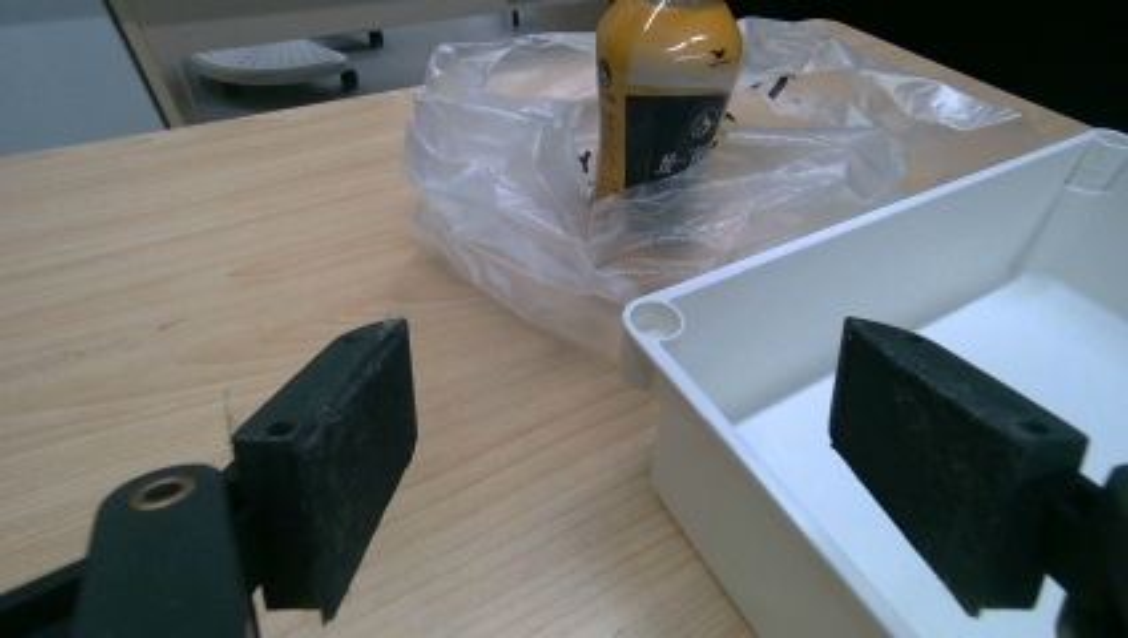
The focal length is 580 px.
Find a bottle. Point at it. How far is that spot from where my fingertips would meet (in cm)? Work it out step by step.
Where the fingertips would meet: at (617, 352), depth ≈ 11.2 cm
Bottle: at (666, 91), depth ≈ 21.7 cm
Forward = object depth − fingertip depth = 21.7 − 11.2 = 10.5 cm
Right of the fingertips ≈ 2.9 cm
Down from the fingertips ≈ -9.2 cm
Distance = √(forward² + right² + down²) = √(10.5² + 2.9² + (-9.2)²) = 14.3 cm
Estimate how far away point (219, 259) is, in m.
0.307
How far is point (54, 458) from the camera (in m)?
0.220
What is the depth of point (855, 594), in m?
0.121
